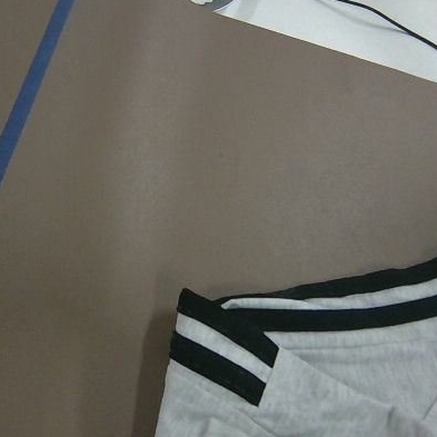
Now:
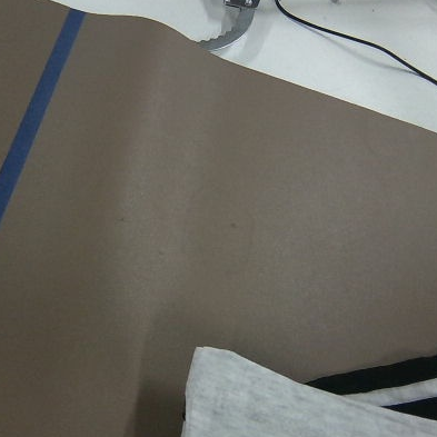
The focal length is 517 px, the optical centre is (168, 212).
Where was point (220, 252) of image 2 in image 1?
[210, 178]
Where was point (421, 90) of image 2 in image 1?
[410, 48]
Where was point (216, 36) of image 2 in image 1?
[211, 0]
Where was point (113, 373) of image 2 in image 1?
[115, 275]
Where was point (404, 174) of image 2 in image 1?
[381, 111]
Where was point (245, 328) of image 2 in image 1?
[231, 241]
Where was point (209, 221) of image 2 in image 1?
[200, 152]
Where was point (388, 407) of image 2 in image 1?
[361, 310]
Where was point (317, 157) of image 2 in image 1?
[300, 97]
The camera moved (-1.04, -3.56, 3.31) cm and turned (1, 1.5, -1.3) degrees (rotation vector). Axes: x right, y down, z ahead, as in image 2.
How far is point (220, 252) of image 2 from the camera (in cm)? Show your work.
In image 1: (210, 178)
Lens distortion: small
Without the rotation = (210, 178) rotated by (-1, -1.5, 1.3) degrees = (197, 188)
Shift in y = 188 - 252 = -64 px
Pixels from centre = 188 - 212 = -24 px
Depth = (focal length * move down - pixels from centre * move ahead) / shift = (517 * (-3.56) - (-24) * 3.31) / (-64) = (-1840.52 - (-79.44)) / (-64) = -1761.08 / (-64) = 27.5 cm
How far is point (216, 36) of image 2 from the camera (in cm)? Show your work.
In image 1: (211, 0)
Lens distortion: small
Without the rotation = (211, 0) rotated by (-1, -1.5, 1.3) degrees = (202, 12)
Shift in y = 12 - 36 = -24 px
Pixels from centre = 12 - 212 = -200 px
Depth = (focal length * move down - pixels from centre * move ahead) / shift = (517 * (-3.56) - (-200) * 3.31) / (-24) = (-1840.52 - (-662)) / (-24) = -1178.52 / (-24) = 49.1 cm
